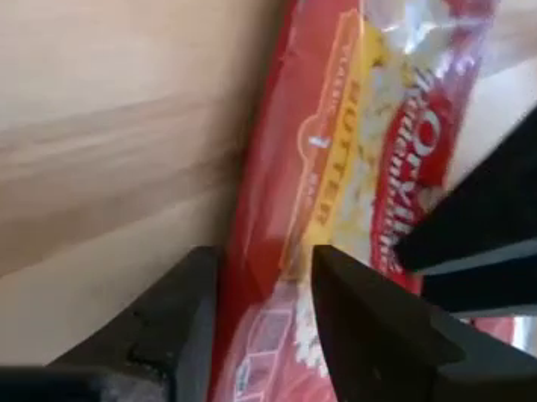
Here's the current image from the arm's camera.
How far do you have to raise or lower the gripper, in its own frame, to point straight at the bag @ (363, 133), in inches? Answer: Up by 1.0 inches
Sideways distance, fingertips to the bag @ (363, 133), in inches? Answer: Right by 1.0 inches
